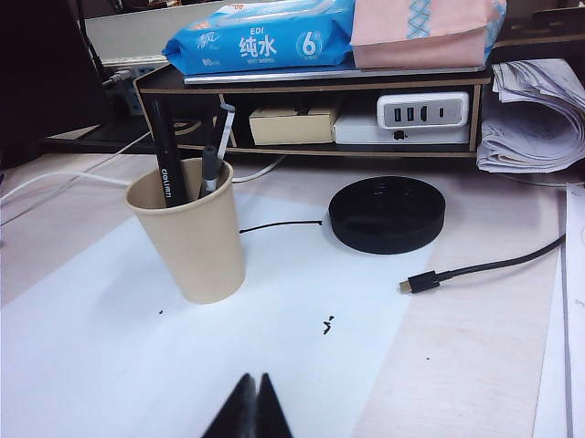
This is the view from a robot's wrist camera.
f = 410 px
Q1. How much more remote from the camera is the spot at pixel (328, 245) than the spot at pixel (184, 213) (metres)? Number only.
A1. 0.093

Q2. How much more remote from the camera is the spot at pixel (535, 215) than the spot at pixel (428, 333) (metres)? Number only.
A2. 0.084

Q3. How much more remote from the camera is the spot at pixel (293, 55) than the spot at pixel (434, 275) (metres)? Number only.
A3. 0.094

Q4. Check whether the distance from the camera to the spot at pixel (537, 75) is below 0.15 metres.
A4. no

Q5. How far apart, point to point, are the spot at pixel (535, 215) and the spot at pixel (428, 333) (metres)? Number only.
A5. 0.162

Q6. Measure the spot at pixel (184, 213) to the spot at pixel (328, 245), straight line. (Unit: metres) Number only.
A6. 0.138

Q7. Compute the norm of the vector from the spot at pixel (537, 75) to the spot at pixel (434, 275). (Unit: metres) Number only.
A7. 0.175

